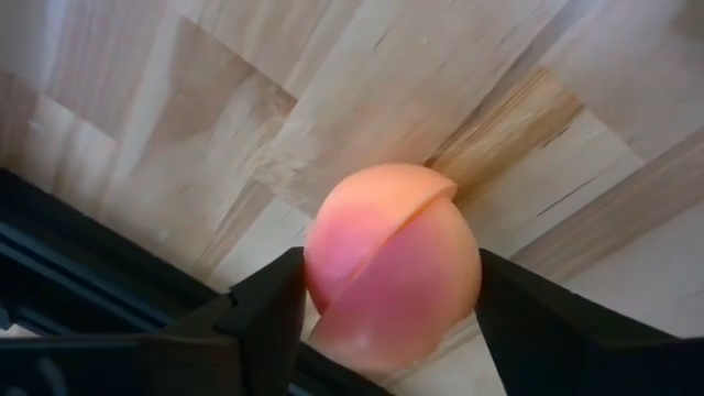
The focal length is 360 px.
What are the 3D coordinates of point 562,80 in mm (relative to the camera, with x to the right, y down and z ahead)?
(54, -31, 92)

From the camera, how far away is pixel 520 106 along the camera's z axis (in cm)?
9.7

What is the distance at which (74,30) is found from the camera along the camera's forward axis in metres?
0.109

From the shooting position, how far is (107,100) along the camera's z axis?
0.395 ft

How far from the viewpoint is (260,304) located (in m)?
0.069

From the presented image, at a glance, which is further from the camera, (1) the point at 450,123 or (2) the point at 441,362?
(2) the point at 441,362

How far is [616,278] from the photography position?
0.123 metres

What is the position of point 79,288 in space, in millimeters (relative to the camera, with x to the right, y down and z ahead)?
(-116, 37, 148)

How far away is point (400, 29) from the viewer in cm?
9.2

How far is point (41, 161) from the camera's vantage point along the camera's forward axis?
0.142 metres

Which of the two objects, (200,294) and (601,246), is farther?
(200,294)

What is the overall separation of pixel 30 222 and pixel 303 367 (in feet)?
0.426

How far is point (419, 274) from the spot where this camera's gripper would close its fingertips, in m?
0.027

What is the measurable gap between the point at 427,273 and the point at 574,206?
0.199ft

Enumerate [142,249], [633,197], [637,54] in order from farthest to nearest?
1. [142,249]
2. [633,197]
3. [637,54]

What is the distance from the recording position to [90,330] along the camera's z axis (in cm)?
17.8

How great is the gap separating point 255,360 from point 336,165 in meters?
0.068

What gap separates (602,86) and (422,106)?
4.6 centimetres

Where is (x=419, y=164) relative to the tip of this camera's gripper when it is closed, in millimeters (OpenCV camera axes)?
(10, -31, 2)

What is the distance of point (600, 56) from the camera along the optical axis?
8.7 cm

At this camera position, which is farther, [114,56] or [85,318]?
[85,318]

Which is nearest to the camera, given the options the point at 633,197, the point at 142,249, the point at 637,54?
the point at 637,54

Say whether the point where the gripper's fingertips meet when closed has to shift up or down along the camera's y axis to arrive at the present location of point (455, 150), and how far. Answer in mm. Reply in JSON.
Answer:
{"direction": "up", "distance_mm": 34}

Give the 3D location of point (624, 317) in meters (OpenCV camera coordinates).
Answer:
(0.050, 0.022, 0.065)

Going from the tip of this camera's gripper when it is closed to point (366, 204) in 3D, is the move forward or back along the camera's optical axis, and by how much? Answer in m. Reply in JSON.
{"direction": "back", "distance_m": 0.020}

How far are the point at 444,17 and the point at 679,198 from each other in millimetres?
87
